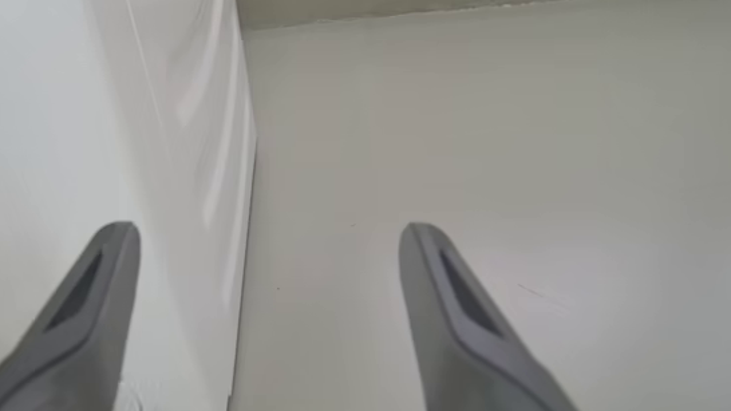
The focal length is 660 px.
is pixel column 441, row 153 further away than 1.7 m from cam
nope

